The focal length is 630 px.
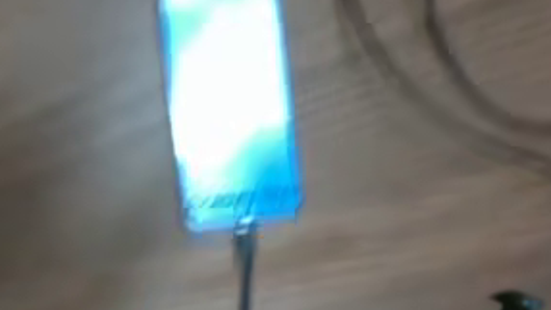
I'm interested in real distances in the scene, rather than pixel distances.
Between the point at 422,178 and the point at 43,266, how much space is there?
0.26 metres

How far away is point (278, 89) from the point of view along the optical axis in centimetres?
41.0

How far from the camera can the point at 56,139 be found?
1.251ft

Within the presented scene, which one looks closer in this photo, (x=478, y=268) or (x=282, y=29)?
(x=282, y=29)

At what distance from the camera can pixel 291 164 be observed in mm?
413

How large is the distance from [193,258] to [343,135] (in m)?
0.13

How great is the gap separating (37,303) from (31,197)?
6.7 cm

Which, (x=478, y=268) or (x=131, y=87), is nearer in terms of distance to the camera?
(x=131, y=87)

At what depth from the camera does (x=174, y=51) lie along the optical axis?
0.39m

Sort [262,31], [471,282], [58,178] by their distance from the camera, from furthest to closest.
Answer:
[471,282] > [262,31] > [58,178]

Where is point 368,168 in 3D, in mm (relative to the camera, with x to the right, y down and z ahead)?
(59, 8, 436)

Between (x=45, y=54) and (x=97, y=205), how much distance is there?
102 mm

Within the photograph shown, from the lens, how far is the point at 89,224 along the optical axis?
387 millimetres

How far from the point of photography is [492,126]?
45.9 centimetres

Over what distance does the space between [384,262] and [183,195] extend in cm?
14.1

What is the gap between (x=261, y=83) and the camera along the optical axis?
0.41 meters

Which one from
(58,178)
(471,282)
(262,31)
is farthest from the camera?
(471,282)

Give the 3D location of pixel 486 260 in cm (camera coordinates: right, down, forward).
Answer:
(13.7, 7.0, 45.9)

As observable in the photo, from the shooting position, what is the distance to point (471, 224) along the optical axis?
0.46 meters

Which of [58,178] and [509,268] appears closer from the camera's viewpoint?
[58,178]

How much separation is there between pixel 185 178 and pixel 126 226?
49 mm

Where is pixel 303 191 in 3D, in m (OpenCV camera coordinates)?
(0.016, 0.024, 0.424)

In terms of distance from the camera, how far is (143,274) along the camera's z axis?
1.301 ft
